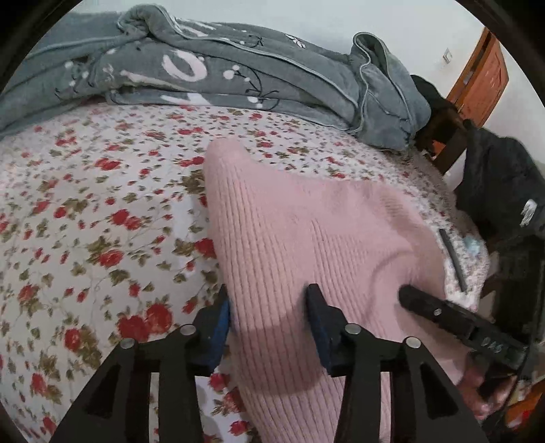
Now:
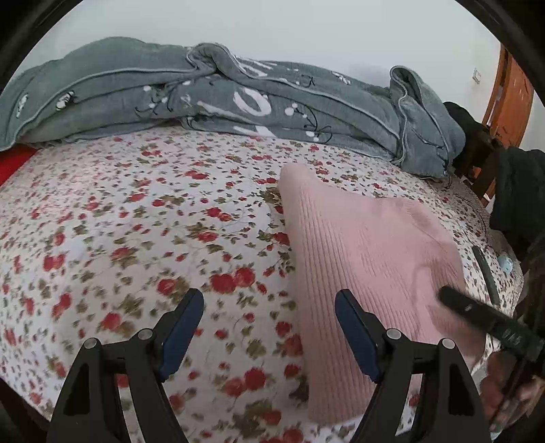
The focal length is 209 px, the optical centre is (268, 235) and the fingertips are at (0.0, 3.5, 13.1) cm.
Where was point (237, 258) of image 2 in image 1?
[147, 289]
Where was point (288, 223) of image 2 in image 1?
[213, 226]
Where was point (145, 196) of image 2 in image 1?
[49, 203]
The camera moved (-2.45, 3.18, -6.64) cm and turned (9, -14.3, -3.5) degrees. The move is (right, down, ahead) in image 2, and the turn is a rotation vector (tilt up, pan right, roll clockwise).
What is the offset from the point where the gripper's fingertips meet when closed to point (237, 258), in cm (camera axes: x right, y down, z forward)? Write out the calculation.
Same point in image 1: (147, 289)
Lens distortion: too large to triangulate
Depth: about 20.2 cm
Right of the camera = (x - centre x) * depth / focal length = (237 - 268) * 20.2 / 209 = -3.0 cm
Down from the camera = (y - centre y) * depth / focal length = (258 - 235) * 20.2 / 209 = 2.2 cm
From the fingertips = (right, down, depth) - fingertips = (-3.0, 2.2, 20.2) - (0.0, 3.5, 13.1) = (-3.0, -1.3, 7.1) cm
If I closed now, would that point be between the fingertips? no
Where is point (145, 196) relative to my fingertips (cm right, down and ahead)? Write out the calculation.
Same point in image 1: (49, 203)
Lens distortion: too large to triangulate
Depth: about 25.4 cm
Right of the camera: about -17.3 cm
Down from the camera: about -5.6 cm
From the fingertips = (right, down, depth) - fingertips = (-17.3, -5.6, 25.4) - (0.0, 3.5, 13.1) = (-17.3, -9.1, 12.3) cm
If I closed now, would that point be between the fingertips? no
